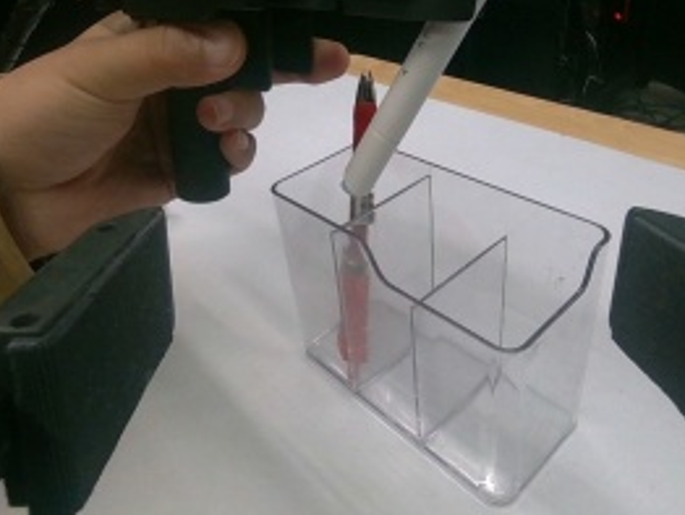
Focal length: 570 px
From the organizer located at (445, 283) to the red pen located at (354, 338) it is 2 in.
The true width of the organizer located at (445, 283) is 5 in.
